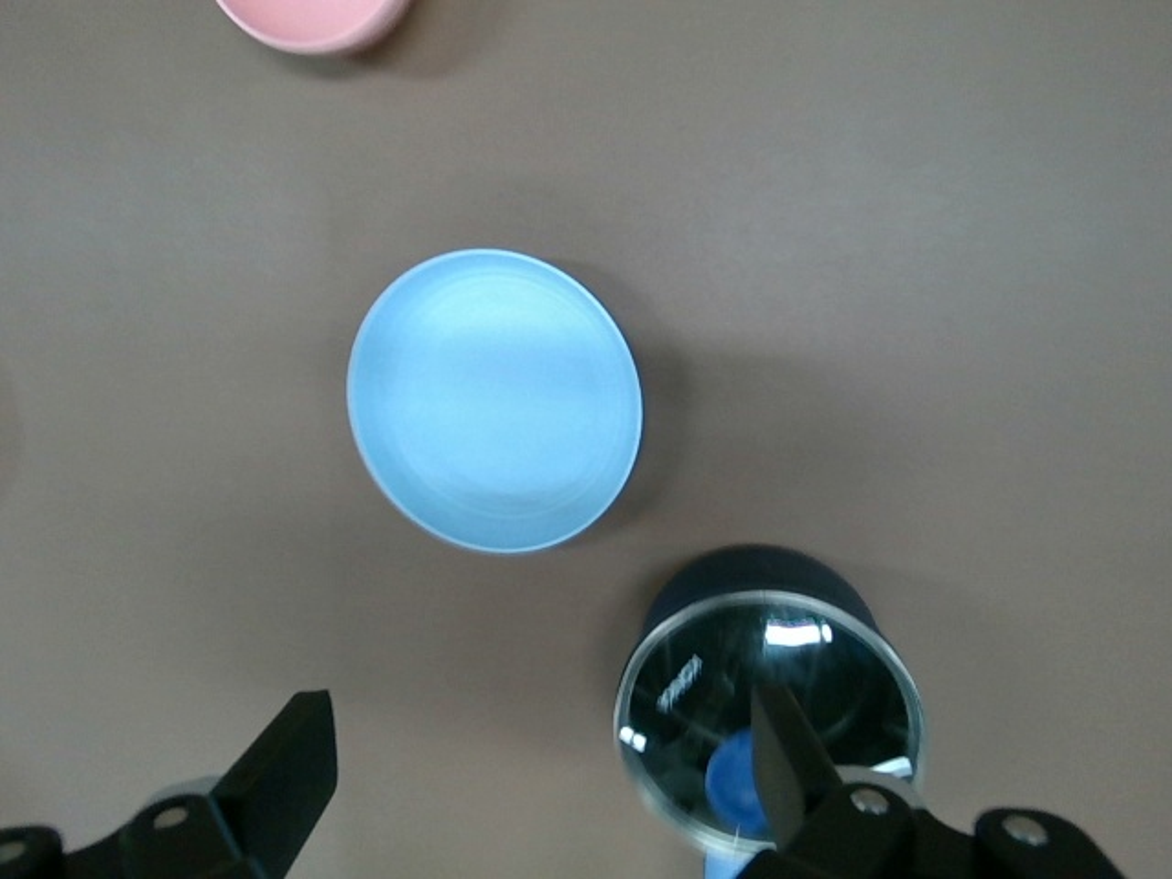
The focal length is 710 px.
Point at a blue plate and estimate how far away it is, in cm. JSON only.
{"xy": [495, 398], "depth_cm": 47.9}
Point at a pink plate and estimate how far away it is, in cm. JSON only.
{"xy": [286, 32], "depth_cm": 43.1}
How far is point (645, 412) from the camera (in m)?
0.466
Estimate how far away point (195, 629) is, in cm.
56.9
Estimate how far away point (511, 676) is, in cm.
52.4
